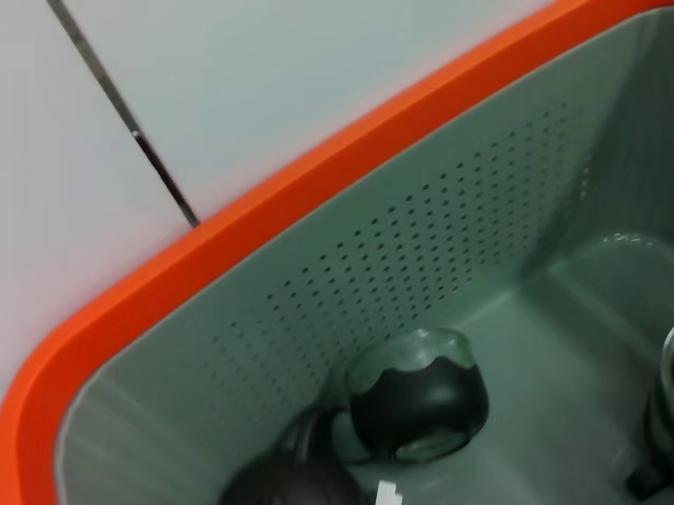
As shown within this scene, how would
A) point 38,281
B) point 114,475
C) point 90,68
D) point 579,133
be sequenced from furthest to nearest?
point 579,133 > point 114,475 > point 38,281 > point 90,68

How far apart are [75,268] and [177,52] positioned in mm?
89

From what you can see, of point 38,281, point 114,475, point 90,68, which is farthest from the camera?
point 114,475

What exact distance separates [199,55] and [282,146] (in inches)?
2.09

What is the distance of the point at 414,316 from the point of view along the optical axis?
0.382 meters

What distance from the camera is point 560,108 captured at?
31.7 centimetres

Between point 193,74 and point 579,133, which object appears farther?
point 579,133

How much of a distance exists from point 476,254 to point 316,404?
12.8 cm

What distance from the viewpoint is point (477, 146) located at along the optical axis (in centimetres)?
30.5

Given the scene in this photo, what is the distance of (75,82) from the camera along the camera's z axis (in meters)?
0.199

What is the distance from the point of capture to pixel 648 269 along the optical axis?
15.95 inches

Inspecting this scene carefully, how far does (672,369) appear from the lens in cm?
29.6

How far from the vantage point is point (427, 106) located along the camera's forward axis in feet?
0.886

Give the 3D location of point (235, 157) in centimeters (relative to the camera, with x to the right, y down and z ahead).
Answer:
(-3.6, -3.8, 24.7)

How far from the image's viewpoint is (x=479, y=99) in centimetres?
28.4

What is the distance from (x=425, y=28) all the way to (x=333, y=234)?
0.094 m

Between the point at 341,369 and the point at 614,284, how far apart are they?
0.594 ft

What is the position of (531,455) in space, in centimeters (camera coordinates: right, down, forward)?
(11.2, 11.0, 35.9)

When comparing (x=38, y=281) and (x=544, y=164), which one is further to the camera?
(x=544, y=164)

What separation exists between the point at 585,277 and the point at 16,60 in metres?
0.346

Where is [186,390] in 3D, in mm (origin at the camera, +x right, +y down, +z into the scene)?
(-66, 62, 297)

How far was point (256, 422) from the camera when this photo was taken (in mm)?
351

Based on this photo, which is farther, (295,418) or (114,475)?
(295,418)
